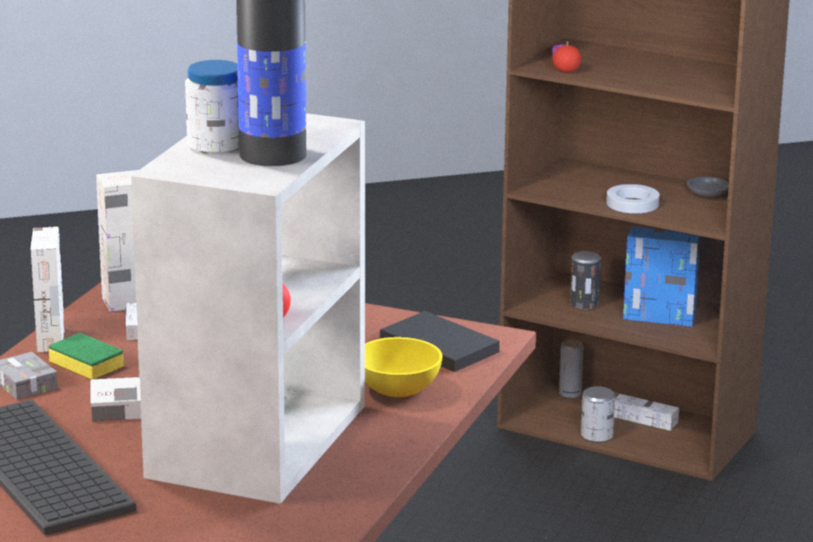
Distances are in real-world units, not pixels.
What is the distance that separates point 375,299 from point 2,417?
107.93 inches

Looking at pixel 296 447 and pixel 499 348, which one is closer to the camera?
pixel 296 447

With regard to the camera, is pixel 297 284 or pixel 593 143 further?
pixel 593 143

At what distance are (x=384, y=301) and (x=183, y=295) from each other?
2.952 meters

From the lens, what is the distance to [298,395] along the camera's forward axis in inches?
125.80

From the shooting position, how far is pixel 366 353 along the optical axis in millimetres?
3271

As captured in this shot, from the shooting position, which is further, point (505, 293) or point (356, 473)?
point (505, 293)

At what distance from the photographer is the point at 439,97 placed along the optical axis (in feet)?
21.600

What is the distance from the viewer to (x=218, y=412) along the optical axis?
2911mm

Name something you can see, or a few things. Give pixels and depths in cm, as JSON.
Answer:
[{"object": "bowl", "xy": [400, 366], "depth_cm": 329.1}, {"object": "box", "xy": [47, 287], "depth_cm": 332.4}]

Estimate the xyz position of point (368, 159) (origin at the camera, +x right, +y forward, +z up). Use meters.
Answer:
(-0.113, 6.594, 0.333)

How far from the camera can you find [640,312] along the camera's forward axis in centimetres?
496.6

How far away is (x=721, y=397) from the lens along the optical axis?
484.1cm

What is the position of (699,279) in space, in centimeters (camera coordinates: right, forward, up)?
(67.4, 506.4, -2.0)

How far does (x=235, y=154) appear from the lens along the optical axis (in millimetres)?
2904

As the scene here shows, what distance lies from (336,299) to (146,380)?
0.288m

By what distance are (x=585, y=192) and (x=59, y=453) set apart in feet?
6.985

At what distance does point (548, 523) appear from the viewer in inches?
185.66
